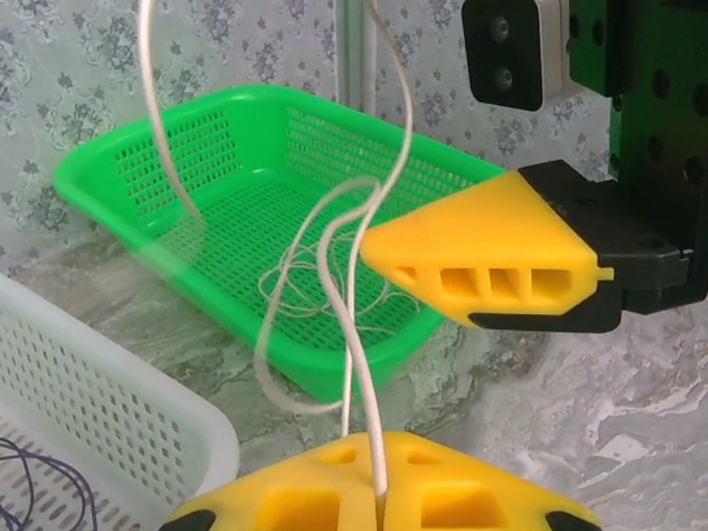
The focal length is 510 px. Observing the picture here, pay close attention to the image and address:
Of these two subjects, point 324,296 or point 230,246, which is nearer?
point 324,296

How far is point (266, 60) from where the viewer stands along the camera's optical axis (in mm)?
629

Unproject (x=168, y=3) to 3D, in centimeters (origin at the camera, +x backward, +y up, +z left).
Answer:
(-51.0, 26.0, 18.4)

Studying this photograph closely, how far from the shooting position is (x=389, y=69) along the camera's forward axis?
2.319 ft

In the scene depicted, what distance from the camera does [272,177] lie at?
60.1 centimetres

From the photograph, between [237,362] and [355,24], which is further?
[355,24]

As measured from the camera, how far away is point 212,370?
0.40 meters

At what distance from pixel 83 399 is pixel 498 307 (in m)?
0.28

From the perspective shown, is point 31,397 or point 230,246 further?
point 230,246

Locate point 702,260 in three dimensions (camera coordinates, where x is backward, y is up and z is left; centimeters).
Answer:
(-11.6, 0.1, -8.2)

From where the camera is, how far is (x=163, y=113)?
20.62 inches

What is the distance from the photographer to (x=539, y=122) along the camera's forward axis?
0.59 meters

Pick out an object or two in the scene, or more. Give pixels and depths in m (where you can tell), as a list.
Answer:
- whitish cable (377,444)
- green basket (212,140): 0.564 m

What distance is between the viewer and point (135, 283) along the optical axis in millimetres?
479

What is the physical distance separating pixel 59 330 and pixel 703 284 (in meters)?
0.31

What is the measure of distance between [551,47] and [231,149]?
472mm

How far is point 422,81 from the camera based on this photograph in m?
0.68

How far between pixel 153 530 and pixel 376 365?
16.9 centimetres
